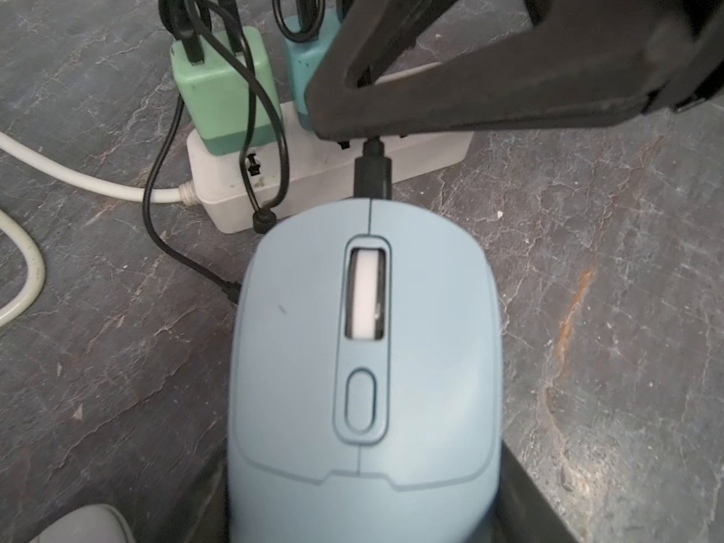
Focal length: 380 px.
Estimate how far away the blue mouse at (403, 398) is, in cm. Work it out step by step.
Real size ≈ 5.6 cm
Endpoints: (230, 398), (501, 398)
Size in the image = 501 - 230 = 271 px
Distance = focal length * real size / size in the image = 380 * 5.6 / 271 = 7.9 cm
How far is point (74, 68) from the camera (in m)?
0.26
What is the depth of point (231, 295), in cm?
19.1
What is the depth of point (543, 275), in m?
0.20
